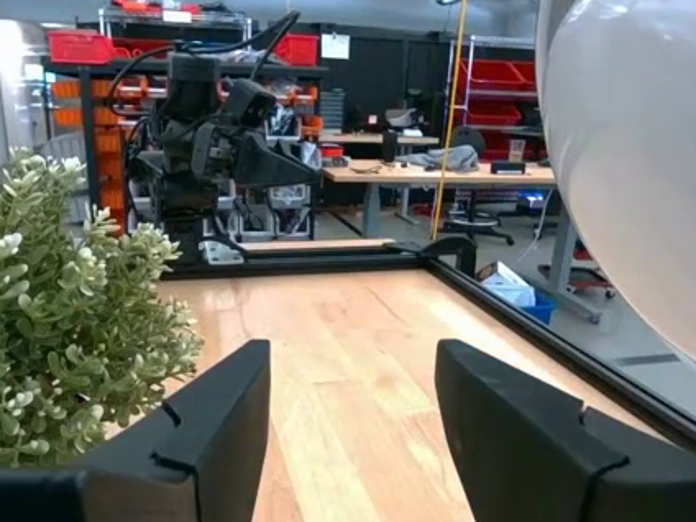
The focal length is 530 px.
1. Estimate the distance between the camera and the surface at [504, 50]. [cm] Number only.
529.7
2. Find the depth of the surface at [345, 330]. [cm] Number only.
59.8
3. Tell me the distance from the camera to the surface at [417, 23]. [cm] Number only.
513.1
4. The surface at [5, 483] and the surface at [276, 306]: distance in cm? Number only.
62.9
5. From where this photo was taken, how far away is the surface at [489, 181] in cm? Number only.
255.0
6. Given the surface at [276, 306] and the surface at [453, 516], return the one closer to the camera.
surface at [453, 516]
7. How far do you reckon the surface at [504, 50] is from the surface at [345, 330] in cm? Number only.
536.7
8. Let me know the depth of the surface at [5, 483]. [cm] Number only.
3.3
